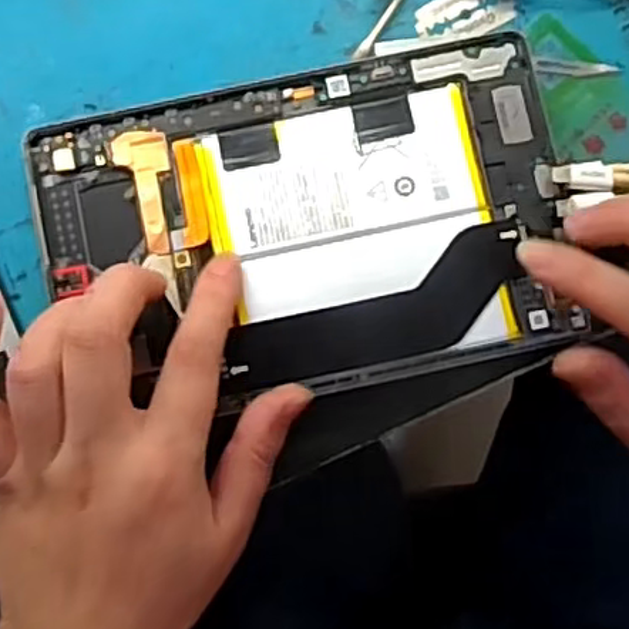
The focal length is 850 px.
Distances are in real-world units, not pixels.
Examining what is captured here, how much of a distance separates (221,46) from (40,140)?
84 millimetres

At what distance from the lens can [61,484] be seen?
29.2cm

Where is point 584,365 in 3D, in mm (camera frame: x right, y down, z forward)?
(97, 18, 305)

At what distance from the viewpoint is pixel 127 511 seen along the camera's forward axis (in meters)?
0.291

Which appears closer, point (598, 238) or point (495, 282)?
point (598, 238)

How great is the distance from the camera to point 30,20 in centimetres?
35.6

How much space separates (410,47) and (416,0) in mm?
21

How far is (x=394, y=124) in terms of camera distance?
13.41 inches

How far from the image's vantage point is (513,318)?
1.087 feet

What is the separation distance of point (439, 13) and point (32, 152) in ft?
0.583

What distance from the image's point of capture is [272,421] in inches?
12.16

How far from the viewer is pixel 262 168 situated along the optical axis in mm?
341

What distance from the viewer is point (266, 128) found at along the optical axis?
0.343 meters

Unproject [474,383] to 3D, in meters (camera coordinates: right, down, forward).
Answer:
(0.063, 0.027, 0.337)

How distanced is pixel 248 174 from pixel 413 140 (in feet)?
0.223

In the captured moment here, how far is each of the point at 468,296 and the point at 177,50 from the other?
0.159 metres

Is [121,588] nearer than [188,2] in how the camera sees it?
Yes

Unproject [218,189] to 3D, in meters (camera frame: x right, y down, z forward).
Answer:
(-0.039, -0.050, 0.341)

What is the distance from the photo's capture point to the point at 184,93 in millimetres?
350

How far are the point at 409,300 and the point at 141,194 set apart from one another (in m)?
0.115

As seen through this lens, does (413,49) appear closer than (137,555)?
No
